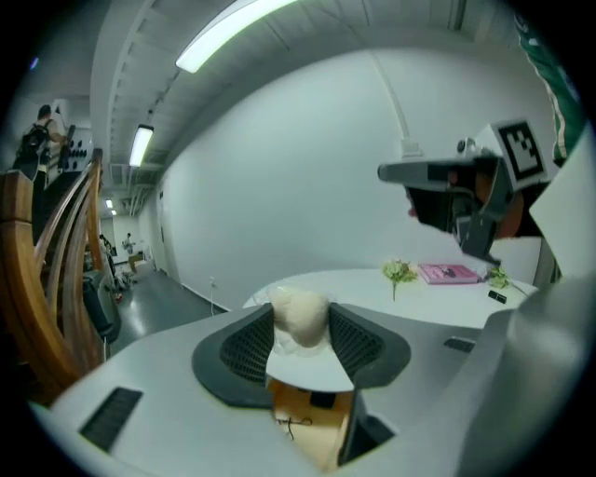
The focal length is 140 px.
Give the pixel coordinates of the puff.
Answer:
[301, 312]

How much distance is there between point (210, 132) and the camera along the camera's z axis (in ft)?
3.618

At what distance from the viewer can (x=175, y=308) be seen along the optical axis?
1.429 metres

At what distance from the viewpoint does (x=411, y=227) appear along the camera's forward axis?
0.550 meters

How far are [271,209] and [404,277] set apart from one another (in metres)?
0.807

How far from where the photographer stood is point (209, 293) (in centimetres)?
145.0

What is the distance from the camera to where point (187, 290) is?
1.825 m

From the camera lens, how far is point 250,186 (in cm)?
93.5

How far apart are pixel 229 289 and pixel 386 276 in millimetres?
1298

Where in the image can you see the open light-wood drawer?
(310, 425)

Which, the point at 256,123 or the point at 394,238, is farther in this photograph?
the point at 256,123

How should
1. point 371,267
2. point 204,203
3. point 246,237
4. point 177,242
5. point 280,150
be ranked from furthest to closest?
point 177,242 > point 204,203 > point 246,237 > point 280,150 > point 371,267

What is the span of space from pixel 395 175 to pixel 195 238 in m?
1.839

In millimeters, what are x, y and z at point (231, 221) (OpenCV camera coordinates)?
(-543, -133, 1076)

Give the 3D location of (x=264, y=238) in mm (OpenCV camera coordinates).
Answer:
(-234, 10, 945)

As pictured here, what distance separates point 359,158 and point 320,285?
2.055ft

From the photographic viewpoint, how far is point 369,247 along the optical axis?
25.68 inches

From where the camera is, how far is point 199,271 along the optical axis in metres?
1.484

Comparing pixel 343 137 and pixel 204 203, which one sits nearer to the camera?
pixel 343 137
